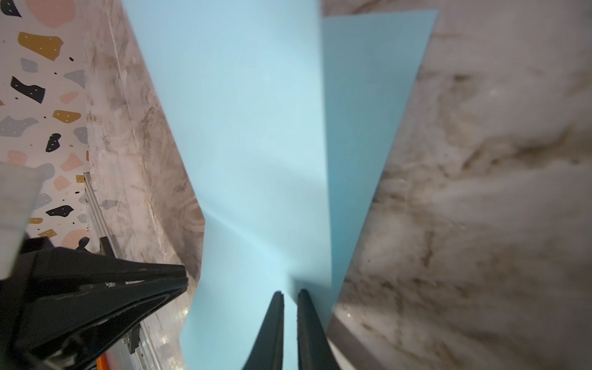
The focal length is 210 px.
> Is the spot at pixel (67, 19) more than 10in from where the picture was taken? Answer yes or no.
yes
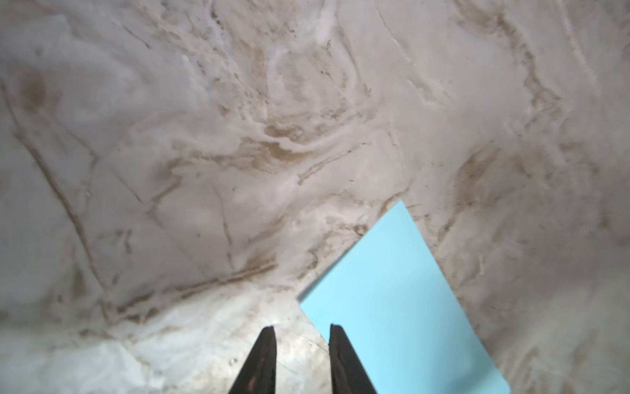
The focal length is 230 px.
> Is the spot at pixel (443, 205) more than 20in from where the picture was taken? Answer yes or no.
no
